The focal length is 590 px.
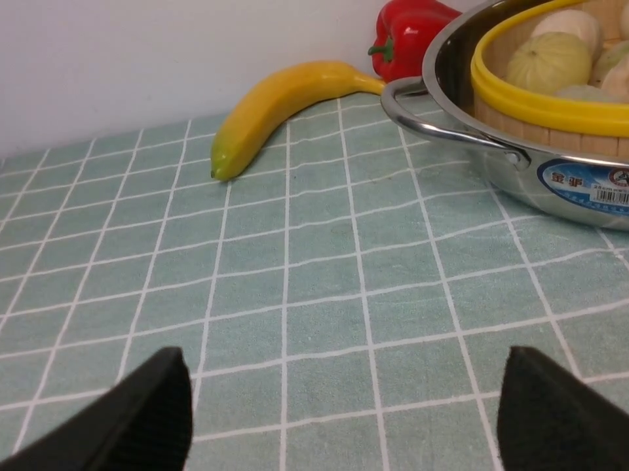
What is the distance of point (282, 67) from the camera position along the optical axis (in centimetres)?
54.3

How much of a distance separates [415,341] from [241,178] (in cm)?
21.6

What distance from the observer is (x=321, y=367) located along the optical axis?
299 millimetres

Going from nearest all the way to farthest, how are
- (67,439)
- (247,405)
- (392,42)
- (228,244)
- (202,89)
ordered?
(67,439)
(247,405)
(228,244)
(392,42)
(202,89)

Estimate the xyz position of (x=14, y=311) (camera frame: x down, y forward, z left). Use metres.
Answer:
(0.049, 0.388, 0.193)

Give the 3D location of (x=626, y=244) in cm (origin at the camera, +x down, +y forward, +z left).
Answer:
(0.5, 31.9, -17.0)

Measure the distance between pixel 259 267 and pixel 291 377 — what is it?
0.302ft

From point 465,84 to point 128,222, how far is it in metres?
0.259

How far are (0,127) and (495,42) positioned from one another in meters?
0.446

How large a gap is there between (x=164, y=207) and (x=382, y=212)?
16.9cm

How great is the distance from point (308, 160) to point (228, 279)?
0.134 meters

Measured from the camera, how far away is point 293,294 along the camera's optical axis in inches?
13.59

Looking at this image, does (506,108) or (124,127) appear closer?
(506,108)

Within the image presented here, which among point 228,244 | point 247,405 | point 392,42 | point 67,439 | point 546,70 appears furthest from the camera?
point 392,42

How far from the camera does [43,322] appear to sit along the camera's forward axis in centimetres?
37.2

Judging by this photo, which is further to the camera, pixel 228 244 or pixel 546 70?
pixel 228 244

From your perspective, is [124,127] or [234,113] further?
[124,127]

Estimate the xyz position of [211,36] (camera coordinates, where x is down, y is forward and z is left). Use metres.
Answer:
(-0.174, 0.521, 0.089)

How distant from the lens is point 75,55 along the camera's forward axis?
525 millimetres

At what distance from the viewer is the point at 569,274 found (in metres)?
0.311

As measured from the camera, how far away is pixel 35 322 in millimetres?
375

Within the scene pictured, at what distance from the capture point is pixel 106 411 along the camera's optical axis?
90 millimetres

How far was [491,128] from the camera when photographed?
0.310m
